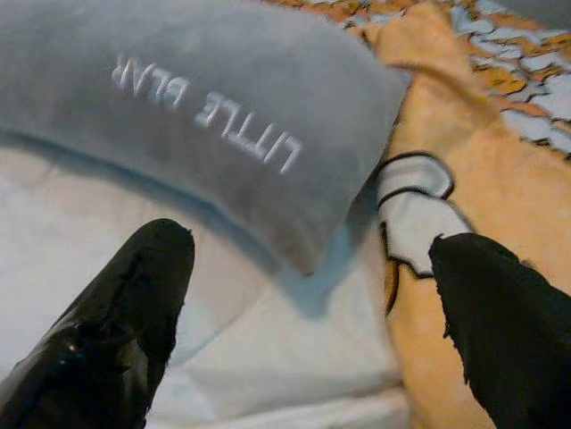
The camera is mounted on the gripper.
depth of point (299, 150) - 9.2 in
true distance point (299, 150) to point (548, 356) - 7.4 in
true distance point (249, 157) to point (135, 357) - 7.1 in
point (135, 357)-to-point (219, 155) depth gap - 7.1 in
point (193, 357) distance to camera - 9.4 in
point (379, 352) camera depth - 9.2 in
